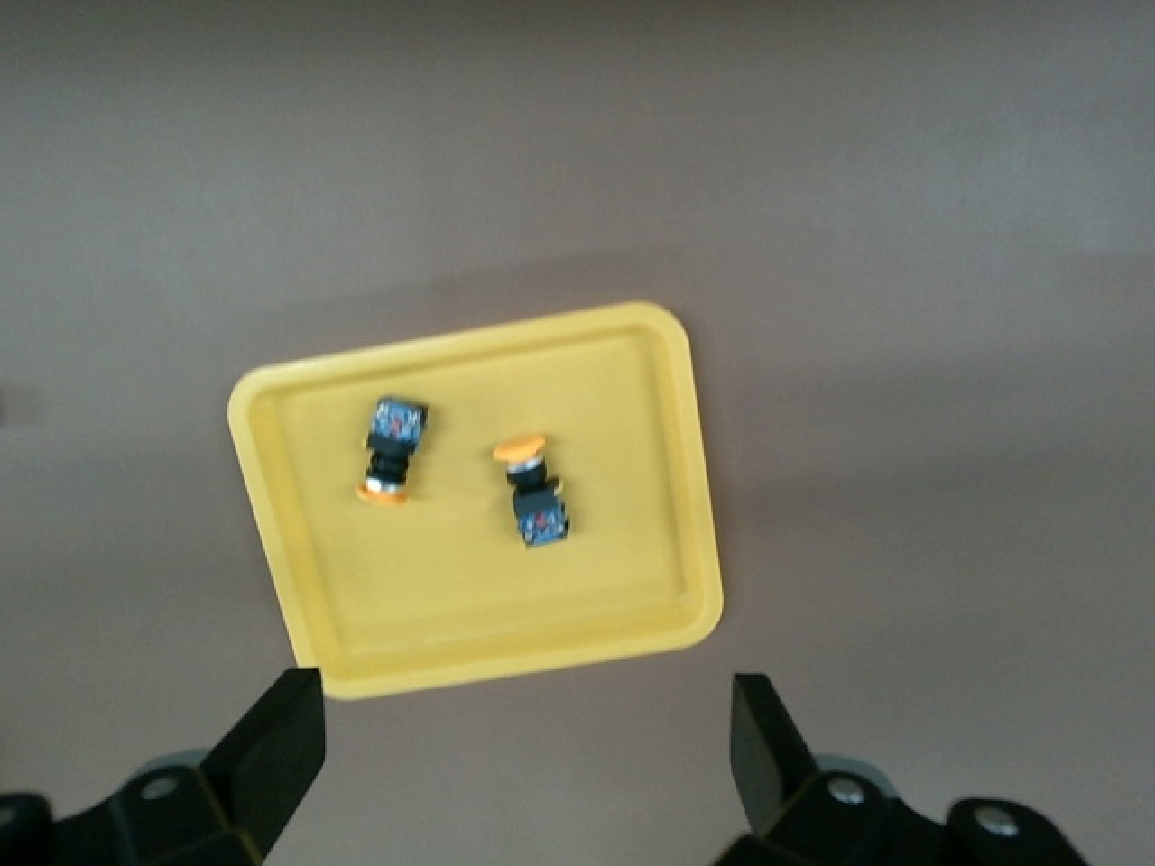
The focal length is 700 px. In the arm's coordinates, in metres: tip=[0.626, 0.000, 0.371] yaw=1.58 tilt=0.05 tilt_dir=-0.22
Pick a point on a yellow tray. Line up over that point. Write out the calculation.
Yellow tray: pixel (423, 594)
Going straight down, the gripper lands at: (568, 432)
Offset right in the image ≈ -0.118 m
Offset up in the image ≈ -0.132 m
Image right, in the arm's axes = (cos(yaw), sin(yaw)) = (cos(1.58), sin(1.58)) = (-0.009, 1.000)
Image up, in the arm's axes = (-sin(yaw), cos(yaw)) = (-1.000, -0.009)
Move = offset right * image right + offset up * image up = -0.118 * (-0.009, 1.000) + (-0.132) * (-1.000, -0.009) = (0.133, -0.117) m
New position = tip + move = (0.626, 0.000) + (0.133, -0.117) = (0.759, -0.117) m
Distance to move = sqrt(0.133^2 + (-0.117)^2) = 0.177 m
Lined up before moving (within 0.02 m)? 0.177 >= 0.02, so no
